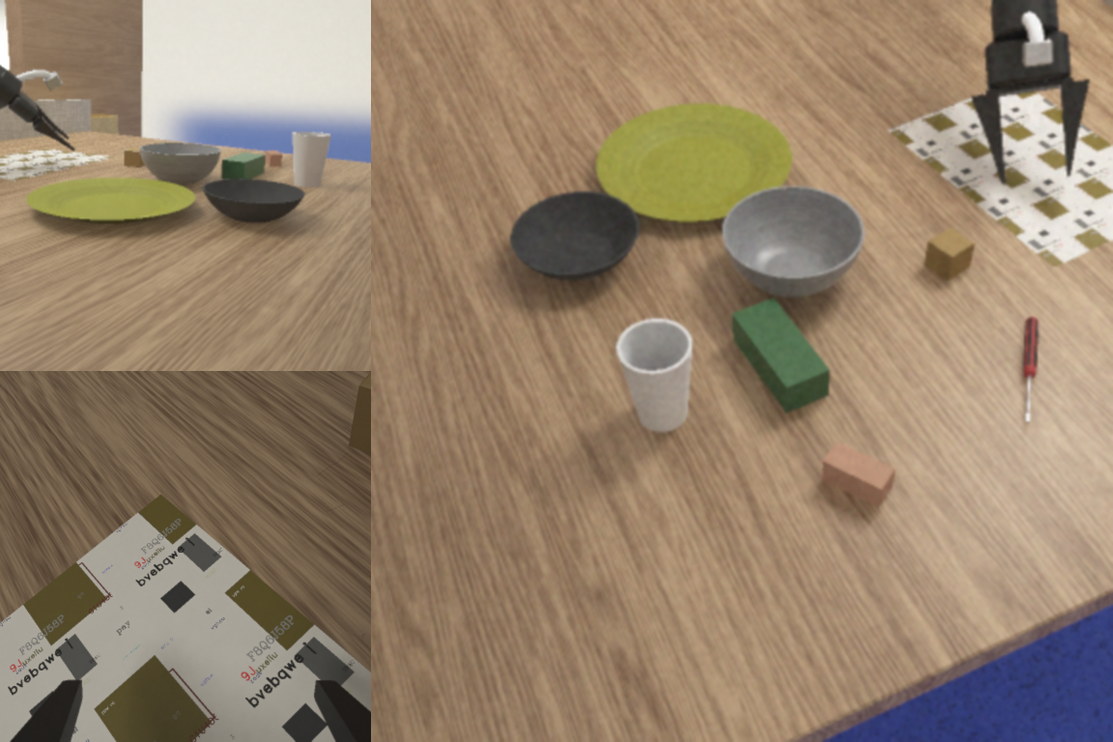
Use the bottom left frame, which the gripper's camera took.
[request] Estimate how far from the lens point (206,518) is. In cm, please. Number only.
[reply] 19.3
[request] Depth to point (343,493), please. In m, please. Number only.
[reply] 0.185
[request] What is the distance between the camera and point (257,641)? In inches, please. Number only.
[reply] 6.3
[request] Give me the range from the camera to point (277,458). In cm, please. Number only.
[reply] 20.2
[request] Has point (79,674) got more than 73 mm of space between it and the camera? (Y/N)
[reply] Y
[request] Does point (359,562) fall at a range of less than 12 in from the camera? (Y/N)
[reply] Y
